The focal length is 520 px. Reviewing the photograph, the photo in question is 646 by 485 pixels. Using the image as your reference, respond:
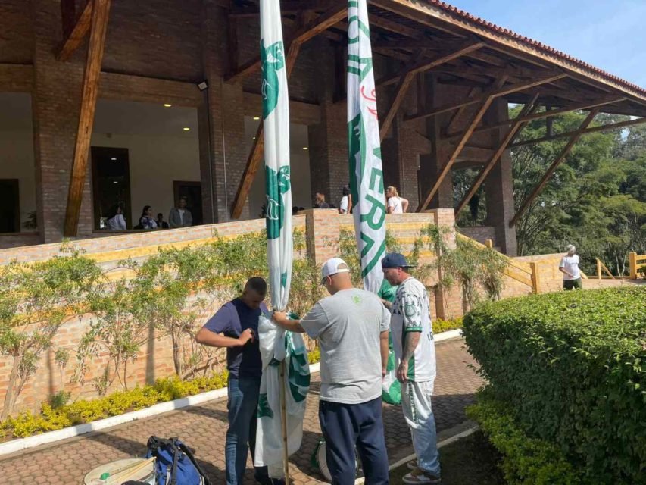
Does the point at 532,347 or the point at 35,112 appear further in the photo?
the point at 35,112

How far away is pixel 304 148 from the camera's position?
60.6 ft

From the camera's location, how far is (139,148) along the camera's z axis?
618 inches

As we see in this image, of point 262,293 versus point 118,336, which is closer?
point 262,293

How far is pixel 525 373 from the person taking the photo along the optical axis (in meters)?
3.72

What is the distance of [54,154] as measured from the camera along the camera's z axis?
33.5 ft

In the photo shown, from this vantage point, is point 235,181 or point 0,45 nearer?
point 0,45

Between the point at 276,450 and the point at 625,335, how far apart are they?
243 centimetres

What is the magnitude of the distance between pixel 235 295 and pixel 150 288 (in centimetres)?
129

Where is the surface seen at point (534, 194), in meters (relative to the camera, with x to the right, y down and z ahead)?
(8.24, -1.88, 20.09)

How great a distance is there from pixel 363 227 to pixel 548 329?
1741 millimetres

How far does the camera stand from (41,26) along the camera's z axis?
33.2ft

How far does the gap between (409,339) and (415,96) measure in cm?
1532

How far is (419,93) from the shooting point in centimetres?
1791

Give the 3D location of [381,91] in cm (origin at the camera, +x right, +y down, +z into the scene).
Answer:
(189, -489, 1669)

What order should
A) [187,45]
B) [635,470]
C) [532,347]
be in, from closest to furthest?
1. [635,470]
2. [532,347]
3. [187,45]

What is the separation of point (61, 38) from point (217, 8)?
3968 millimetres

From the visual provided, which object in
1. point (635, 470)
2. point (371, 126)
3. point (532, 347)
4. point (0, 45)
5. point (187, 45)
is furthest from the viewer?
point (187, 45)

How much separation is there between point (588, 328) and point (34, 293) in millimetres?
5746

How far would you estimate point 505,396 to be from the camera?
4.29 m

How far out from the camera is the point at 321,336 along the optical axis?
3.22 m

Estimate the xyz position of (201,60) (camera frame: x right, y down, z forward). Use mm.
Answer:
(-2948, -4432, 12539)

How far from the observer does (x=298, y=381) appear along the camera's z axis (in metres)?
3.77
